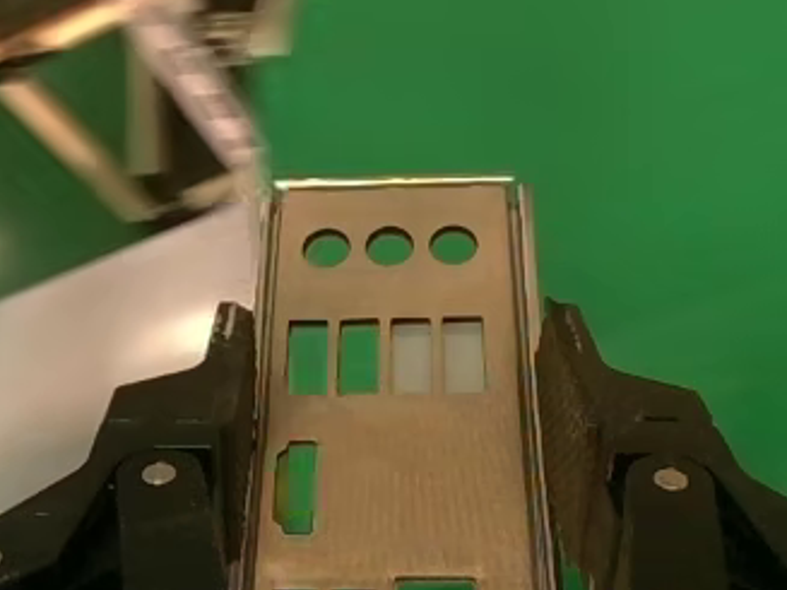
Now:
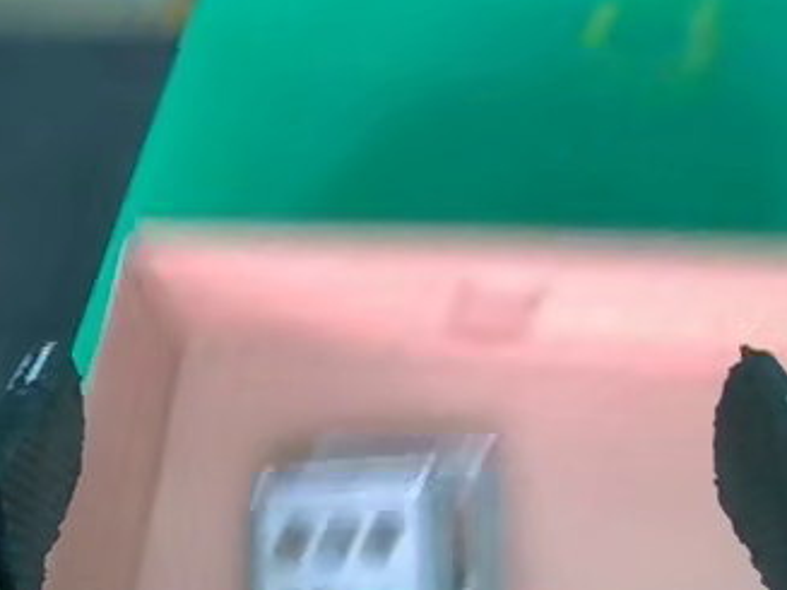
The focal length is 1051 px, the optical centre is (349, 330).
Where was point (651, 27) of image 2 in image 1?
hidden
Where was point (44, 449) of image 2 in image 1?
on the gripper
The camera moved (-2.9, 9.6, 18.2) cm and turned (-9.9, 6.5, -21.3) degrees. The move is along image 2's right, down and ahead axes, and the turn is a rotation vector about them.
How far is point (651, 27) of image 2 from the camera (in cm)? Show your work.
In image 1: hidden, so can't triangulate
Depth by eye ~ 32.9 cm
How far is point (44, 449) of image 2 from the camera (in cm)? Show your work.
In image 1: it moves with the camera, so can't triangulate
Depth by eye ~ 13.9 cm
